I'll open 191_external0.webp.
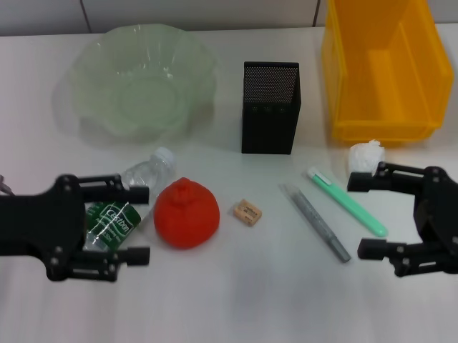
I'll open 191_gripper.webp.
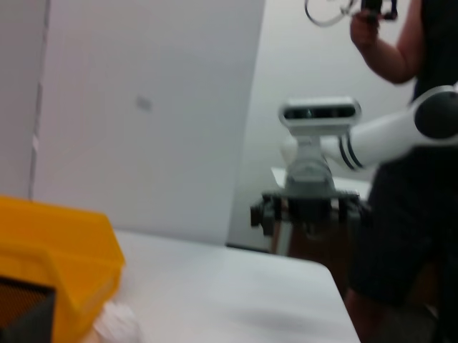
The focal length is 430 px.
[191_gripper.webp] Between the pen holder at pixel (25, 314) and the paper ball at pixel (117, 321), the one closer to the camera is the pen holder.
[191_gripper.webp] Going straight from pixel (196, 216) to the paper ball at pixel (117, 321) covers 43 cm.
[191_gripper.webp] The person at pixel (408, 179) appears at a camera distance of 118 cm.
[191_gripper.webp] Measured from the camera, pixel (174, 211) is 88 cm away.
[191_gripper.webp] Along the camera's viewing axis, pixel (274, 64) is 269 cm out.
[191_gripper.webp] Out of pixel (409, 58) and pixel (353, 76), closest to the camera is pixel (409, 58).
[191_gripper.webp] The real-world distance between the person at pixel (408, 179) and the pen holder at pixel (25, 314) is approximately 108 cm.
